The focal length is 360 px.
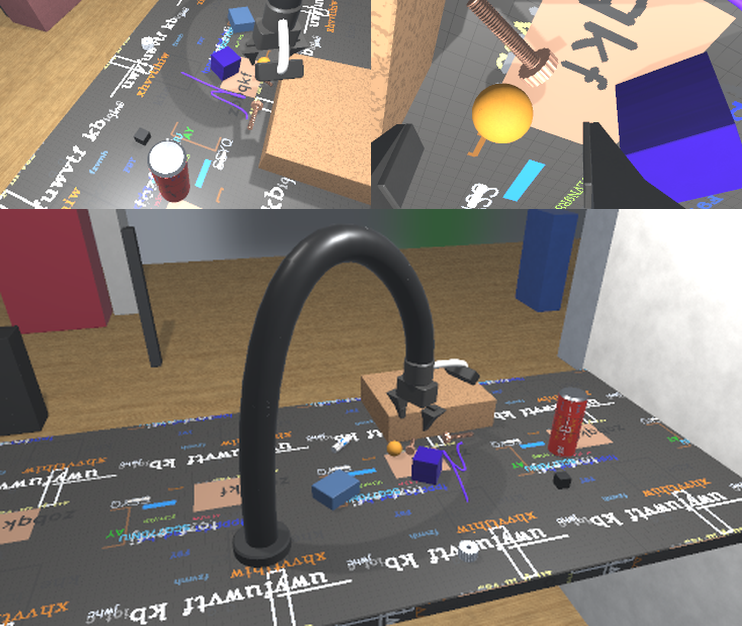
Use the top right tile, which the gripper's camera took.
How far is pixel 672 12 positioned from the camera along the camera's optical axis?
0.15m

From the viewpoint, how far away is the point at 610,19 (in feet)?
0.52

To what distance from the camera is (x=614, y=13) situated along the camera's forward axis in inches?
6.14

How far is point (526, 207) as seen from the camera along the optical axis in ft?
0.92

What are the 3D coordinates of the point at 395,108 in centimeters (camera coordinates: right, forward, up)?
(-5.7, 12.9, -0.1)

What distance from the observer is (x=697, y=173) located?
156mm

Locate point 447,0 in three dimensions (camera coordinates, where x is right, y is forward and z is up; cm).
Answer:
(-4.7, 15.7, 4.5)

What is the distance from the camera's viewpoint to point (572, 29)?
163 millimetres

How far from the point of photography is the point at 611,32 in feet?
0.53

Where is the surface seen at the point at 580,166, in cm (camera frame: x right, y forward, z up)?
(1.6, 23.7, -4.1)

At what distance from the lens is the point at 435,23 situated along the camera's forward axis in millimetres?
151

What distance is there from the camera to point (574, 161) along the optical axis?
234mm
